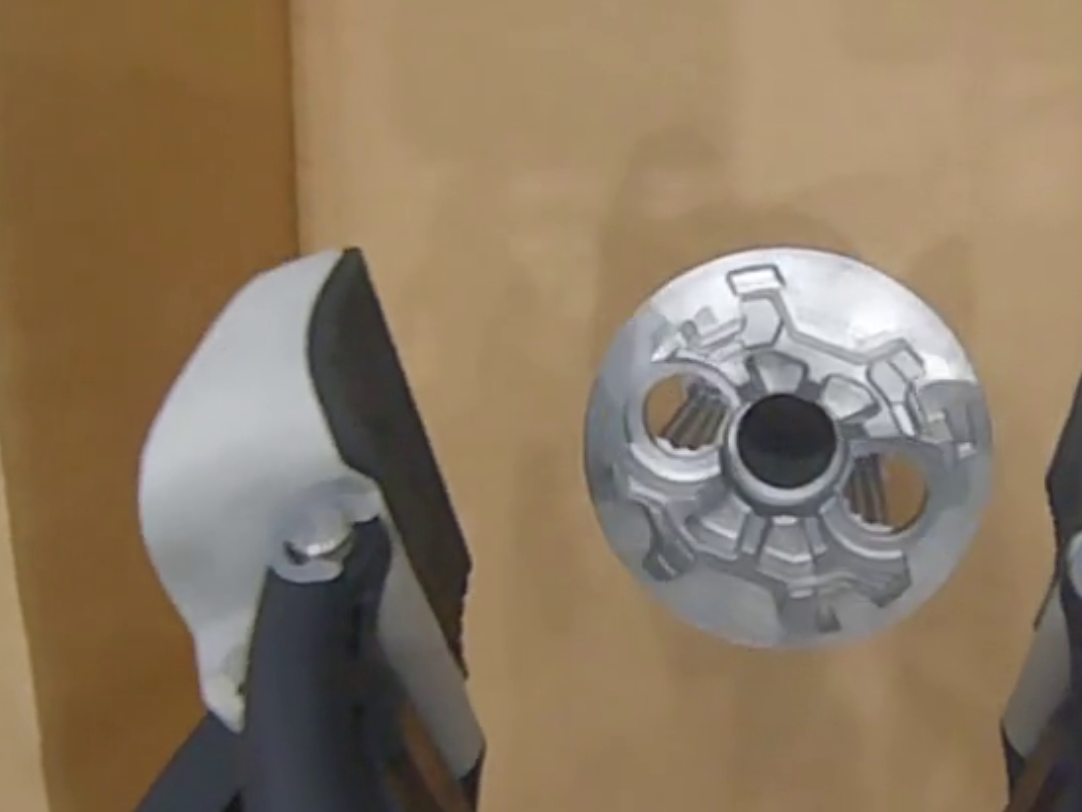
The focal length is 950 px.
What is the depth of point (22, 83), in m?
0.134
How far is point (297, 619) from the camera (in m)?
0.082
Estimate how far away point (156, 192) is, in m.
0.157
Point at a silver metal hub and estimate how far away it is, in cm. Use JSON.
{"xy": [786, 447], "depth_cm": 13.6}
